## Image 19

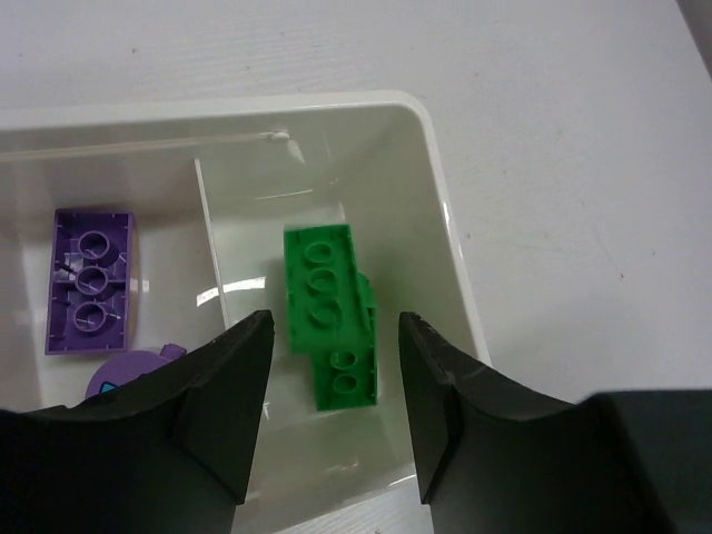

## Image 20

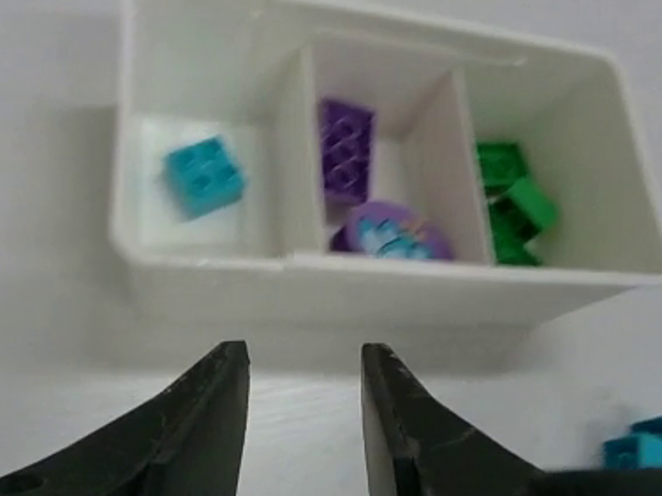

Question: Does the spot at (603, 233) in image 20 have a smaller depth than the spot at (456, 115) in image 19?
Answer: No

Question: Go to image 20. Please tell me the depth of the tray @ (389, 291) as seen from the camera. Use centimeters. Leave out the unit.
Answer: 31.2

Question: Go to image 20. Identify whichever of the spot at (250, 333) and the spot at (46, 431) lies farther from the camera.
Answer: spot at (250, 333)

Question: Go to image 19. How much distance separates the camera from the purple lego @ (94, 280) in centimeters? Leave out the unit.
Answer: 19.3

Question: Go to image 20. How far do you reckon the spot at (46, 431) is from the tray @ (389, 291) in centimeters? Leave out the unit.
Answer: 16.6

